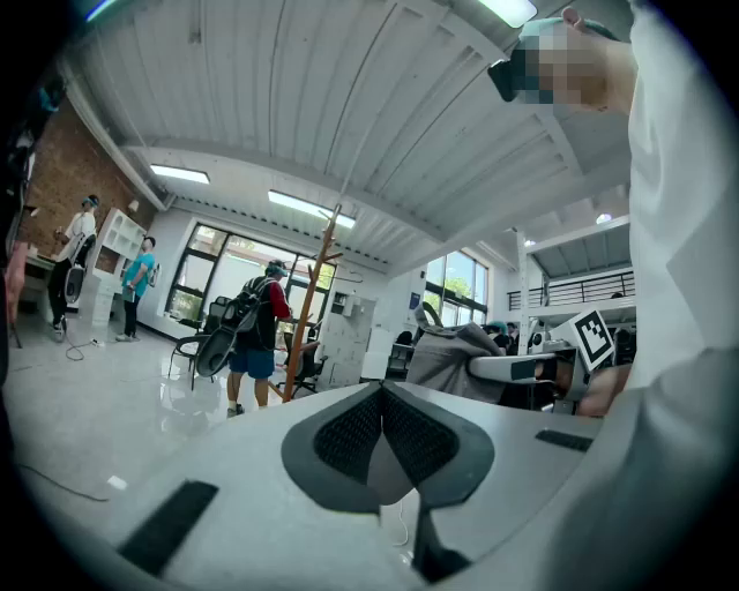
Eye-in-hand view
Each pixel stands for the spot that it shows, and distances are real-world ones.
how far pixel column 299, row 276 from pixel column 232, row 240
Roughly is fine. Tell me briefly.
About 190 cm.
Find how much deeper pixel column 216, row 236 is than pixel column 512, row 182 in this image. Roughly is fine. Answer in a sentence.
That's about 180 cm.
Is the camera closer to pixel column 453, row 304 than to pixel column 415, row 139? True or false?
False.
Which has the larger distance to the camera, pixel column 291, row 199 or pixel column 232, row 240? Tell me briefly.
Looks like pixel column 232, row 240.
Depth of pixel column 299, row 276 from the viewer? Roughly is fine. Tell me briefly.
385 cm or so.
